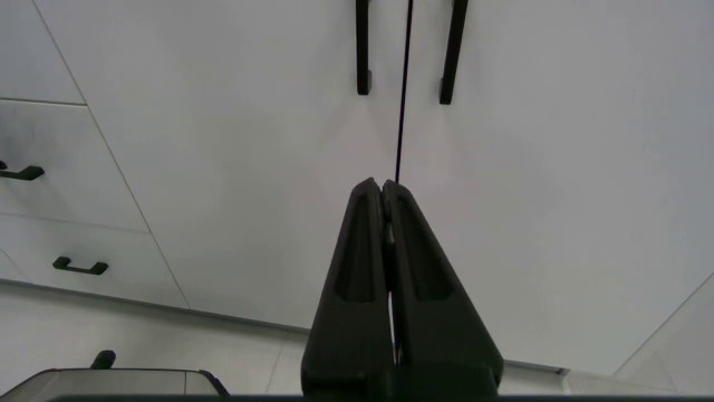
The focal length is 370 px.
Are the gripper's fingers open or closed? Closed, or very nearly
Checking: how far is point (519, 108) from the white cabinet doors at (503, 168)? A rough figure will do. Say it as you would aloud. Seventy millimetres.
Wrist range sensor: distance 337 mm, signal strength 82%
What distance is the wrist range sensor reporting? The wrist range sensor is reporting a distance of 337 mm.
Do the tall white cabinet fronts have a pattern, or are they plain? Plain white, no pattern
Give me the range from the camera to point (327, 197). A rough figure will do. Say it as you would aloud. Four hundred seventy-two millimetres.
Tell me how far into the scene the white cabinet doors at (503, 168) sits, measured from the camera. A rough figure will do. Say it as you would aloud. Three hundred ninety-nine millimetres.
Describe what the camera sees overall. The view faces plain white cabinetry with dark handles, above a pale floor. Dark gripper fingers reach up from the bottom edge near the middle. Part of a light-coloured object with a dark rim and a dark knob-like piece shows in the bottom left corner.
